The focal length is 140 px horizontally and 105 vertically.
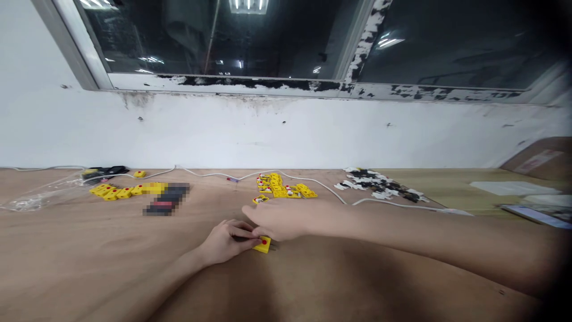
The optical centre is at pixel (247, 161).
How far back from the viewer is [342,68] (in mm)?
538

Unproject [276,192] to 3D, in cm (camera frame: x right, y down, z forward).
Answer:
(10.7, 15.1, 52.0)

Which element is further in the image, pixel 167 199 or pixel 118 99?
pixel 118 99

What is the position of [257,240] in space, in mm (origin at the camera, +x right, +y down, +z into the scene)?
(24, 234, 316)

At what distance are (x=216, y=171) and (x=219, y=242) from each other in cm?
44.8

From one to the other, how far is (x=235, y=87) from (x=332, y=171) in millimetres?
677

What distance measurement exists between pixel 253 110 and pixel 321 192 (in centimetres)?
49.4

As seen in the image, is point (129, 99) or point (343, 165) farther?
point (343, 165)

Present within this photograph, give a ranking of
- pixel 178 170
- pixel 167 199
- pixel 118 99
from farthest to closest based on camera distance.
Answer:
pixel 178 170, pixel 118 99, pixel 167 199

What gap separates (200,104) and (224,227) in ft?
1.751

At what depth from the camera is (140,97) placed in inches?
19.98

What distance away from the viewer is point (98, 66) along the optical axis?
474 mm

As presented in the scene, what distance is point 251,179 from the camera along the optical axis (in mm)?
601

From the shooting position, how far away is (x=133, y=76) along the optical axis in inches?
19.71

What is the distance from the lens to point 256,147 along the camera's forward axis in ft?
2.181

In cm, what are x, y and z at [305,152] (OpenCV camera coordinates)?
(28.8, -6.1, 69.7)

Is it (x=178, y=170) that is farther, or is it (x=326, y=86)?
(x=178, y=170)

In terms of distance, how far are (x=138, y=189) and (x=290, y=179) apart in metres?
0.602

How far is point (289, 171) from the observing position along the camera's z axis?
0.694 m

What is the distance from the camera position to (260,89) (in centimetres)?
54.1

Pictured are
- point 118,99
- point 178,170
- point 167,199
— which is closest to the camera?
point 167,199

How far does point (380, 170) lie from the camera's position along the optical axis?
0.786 m

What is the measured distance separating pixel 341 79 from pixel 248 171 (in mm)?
622
